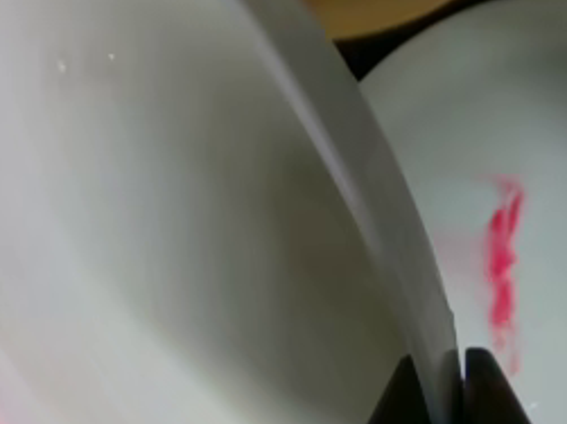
What is the distance between the camera and the spot at pixel column 360, row 48? In m, please. Roughly is fine.
Answer: Approx. 0.25 metres.
dist the spot at pixel column 360, row 48 to the spot at pixel column 432, row 226? In m, please. Roughly is fine.
Answer: Approx. 0.07 metres.
Range to the spot at pixel column 378, row 418? In m, please. Roughly is fine.
Answer: Approx. 0.08 metres.
